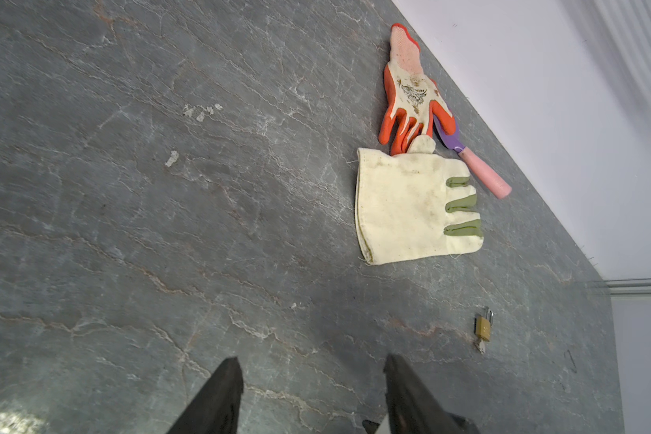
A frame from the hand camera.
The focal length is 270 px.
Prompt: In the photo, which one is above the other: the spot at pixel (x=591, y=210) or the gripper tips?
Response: The spot at pixel (x=591, y=210) appears above the gripper tips in the photo.

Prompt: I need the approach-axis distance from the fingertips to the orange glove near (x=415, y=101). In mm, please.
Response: 363 millimeters or so.

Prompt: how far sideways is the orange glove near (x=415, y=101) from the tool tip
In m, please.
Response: Roughly 0.163 meters to the right.

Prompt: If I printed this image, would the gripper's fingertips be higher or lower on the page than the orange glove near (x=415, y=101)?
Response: In the image, the gripper's fingertips appear lower than the orange glove near (x=415, y=101).

